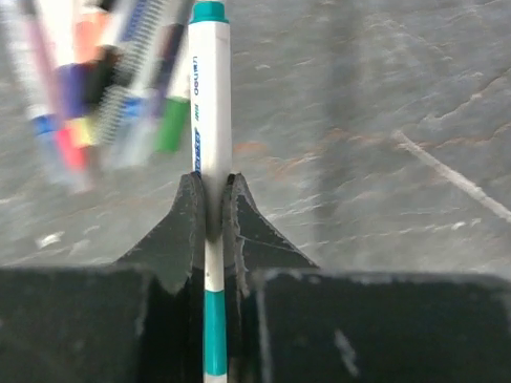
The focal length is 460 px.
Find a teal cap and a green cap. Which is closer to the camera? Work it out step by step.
Teal cap: pixel (207, 9), depth ≈ 13.6 cm
Green cap: pixel (176, 112), depth ≈ 25.0 cm
Compare the depths: 13.6 < 25.0
Answer: teal cap
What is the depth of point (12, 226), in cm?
28.8
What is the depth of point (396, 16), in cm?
22.3
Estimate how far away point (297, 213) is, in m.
0.23
